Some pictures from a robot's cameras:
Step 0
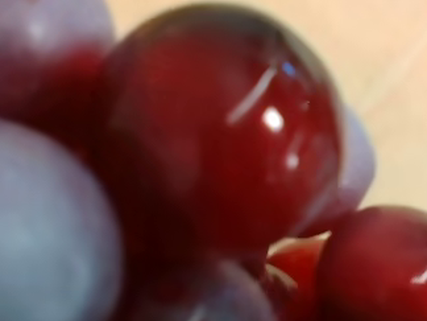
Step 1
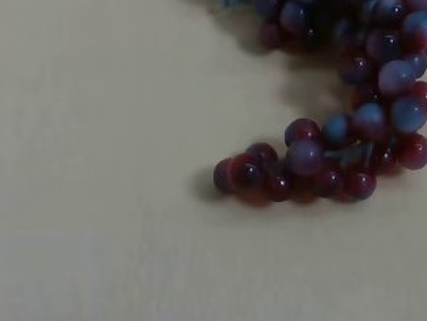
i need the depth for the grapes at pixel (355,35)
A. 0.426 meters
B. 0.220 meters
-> A
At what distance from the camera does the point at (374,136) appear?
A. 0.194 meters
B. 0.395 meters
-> B
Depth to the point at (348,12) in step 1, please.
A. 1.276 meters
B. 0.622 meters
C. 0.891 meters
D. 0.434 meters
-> D
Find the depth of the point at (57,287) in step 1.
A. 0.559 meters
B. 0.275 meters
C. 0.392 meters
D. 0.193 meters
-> C
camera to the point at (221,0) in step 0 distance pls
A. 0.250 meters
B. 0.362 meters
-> A
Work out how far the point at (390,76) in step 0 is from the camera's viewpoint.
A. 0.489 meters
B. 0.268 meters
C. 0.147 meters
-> B
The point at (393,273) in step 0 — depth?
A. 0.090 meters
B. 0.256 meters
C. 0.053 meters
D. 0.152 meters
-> A
